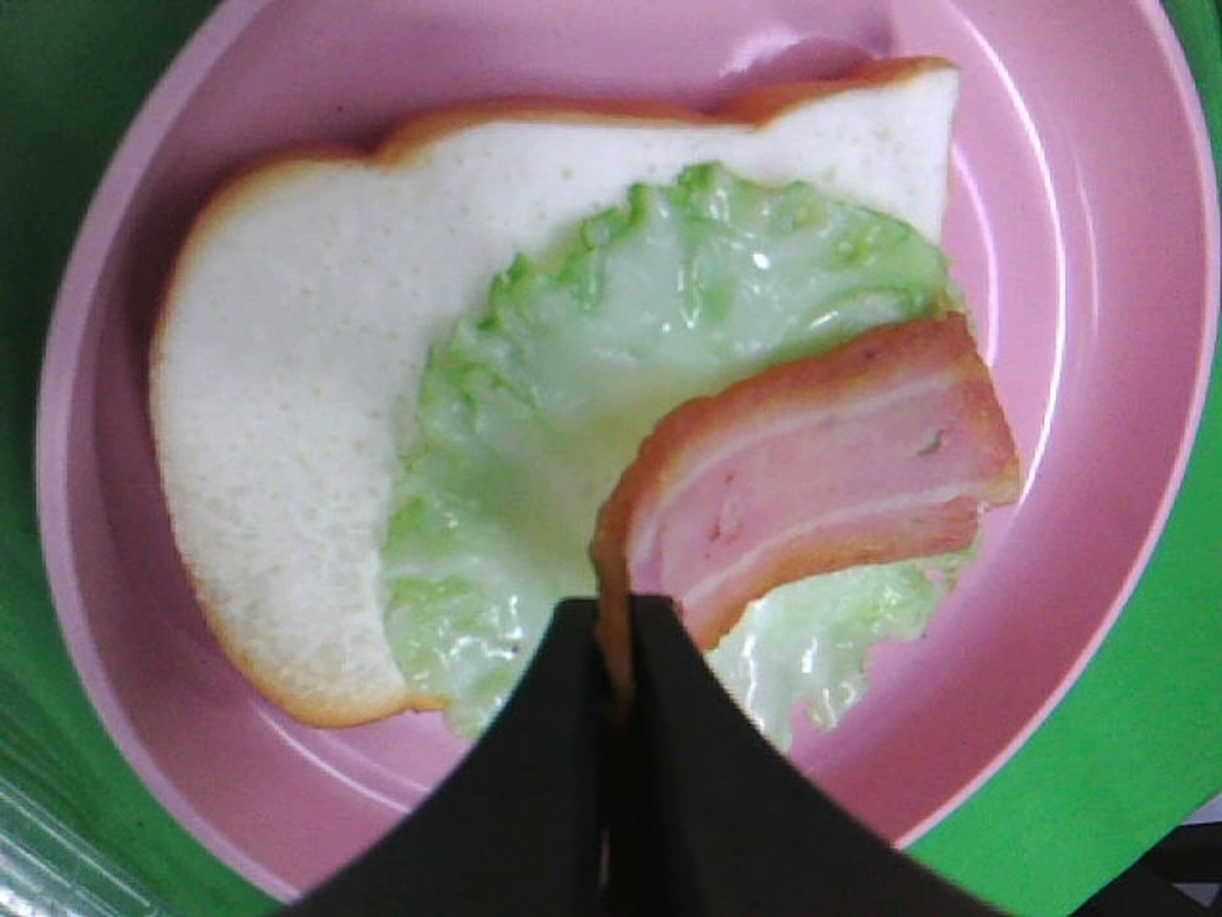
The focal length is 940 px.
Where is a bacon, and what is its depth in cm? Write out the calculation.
Location: (863, 453)
Edge pixels: (744, 380), (820, 572)
Apparent span = √((820 - 744)² + (572 - 380)²) = 206 px
Real span ≈ 3.7 cm
Depth = focal length · real span / apparent span = 940 · 3.7 / 206 = 16.9 cm
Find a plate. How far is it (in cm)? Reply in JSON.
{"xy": [1079, 220], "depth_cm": 18.8}
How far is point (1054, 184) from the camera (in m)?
0.18
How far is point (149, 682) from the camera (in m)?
0.14
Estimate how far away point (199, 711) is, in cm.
15.2
